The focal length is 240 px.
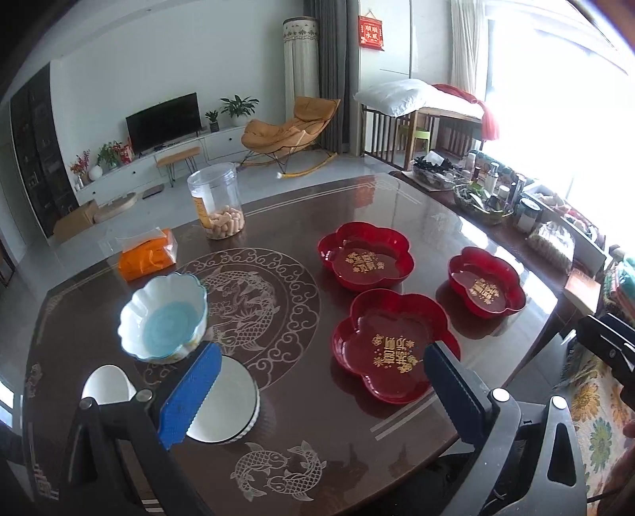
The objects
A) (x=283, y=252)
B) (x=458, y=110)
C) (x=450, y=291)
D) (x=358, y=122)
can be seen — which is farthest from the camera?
(x=358, y=122)

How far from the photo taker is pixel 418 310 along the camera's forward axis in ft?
1.185

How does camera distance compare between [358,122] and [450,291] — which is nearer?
[450,291]

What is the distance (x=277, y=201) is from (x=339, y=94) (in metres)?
2.156

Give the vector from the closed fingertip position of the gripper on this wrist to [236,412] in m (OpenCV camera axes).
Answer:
(-0.099, 0.129, 0.109)

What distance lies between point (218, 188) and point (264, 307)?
0.902 ft

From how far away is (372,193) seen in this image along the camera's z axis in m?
0.697

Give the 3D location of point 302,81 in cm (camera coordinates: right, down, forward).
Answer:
(-20.3, -209.4, 206.5)

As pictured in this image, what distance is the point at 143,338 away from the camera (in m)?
0.328

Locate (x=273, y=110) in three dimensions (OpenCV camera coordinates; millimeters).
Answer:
(-573, -1971, 2453)

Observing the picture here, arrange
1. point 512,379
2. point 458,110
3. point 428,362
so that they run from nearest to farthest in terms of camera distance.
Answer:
1. point 428,362
2. point 512,379
3. point 458,110

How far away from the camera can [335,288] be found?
0.426 meters

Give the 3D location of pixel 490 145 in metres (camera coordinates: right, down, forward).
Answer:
(2.118, -1.592, 2.181)

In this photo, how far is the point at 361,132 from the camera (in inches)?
87.74

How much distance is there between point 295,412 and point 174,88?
3088mm

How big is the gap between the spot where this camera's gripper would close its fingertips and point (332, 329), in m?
0.241

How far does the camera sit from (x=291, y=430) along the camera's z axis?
0.837 feet

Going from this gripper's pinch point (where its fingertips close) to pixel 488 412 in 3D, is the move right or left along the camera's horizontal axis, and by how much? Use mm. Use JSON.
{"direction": "right", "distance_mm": 57}

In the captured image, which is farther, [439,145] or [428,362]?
[439,145]

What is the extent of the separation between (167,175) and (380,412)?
292.3 cm

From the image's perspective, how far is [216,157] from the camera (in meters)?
2.386

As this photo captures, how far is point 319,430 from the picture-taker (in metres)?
0.256

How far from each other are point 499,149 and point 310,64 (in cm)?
243.7

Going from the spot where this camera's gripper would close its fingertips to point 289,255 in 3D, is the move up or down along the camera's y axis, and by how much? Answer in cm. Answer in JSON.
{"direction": "up", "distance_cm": 6.9}

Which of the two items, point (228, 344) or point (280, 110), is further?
point (280, 110)

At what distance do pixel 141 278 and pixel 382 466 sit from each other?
22.71 inches

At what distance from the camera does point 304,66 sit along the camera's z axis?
1.933 meters
